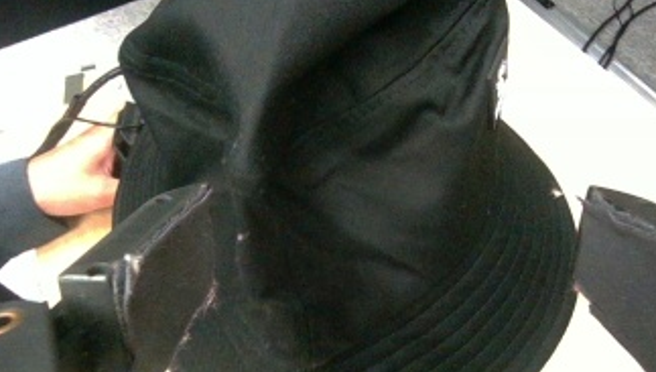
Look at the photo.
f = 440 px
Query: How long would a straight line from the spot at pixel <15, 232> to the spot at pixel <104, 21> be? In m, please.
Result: Roughly 1.112 m.
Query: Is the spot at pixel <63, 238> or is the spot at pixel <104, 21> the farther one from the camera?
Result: The spot at pixel <104, 21>.
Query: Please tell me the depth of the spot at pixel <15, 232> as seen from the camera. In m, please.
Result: Roughly 0.384 m.
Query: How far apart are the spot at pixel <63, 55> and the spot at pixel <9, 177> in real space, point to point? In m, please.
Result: Roughly 1.059 m.
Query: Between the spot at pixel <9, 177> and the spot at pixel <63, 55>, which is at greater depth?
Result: The spot at pixel <63, 55>.
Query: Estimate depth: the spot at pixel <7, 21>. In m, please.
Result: Roughly 1.177 m.
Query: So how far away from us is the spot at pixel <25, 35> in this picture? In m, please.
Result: Roughly 1.233 m.
